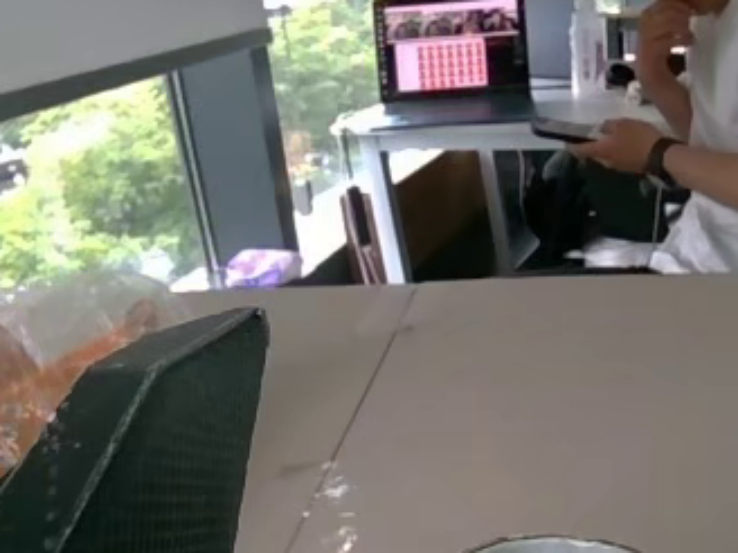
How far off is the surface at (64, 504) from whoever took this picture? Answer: approximately 6.6 centimeters
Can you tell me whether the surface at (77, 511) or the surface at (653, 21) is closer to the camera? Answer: the surface at (77, 511)
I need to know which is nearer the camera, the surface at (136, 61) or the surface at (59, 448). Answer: the surface at (59, 448)
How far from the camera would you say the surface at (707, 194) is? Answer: approximately 102.5 centimeters
